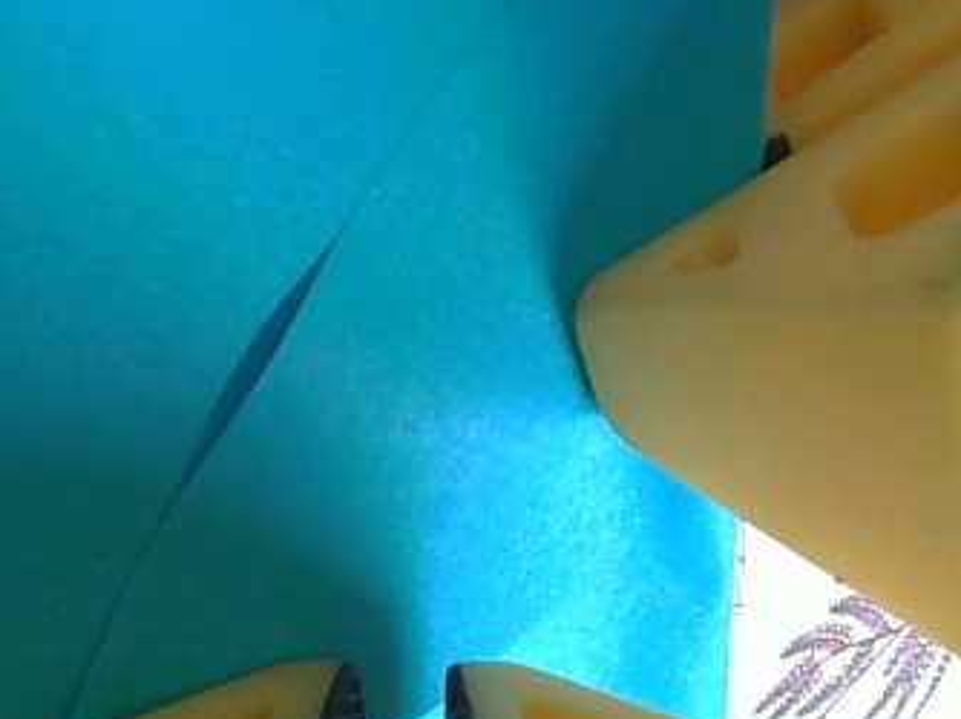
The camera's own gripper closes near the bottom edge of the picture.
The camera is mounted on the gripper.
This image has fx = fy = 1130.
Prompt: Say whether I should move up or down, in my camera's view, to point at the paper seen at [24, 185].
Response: up

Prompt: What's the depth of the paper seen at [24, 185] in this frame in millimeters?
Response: 69 millimeters

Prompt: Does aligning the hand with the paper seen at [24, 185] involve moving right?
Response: nope

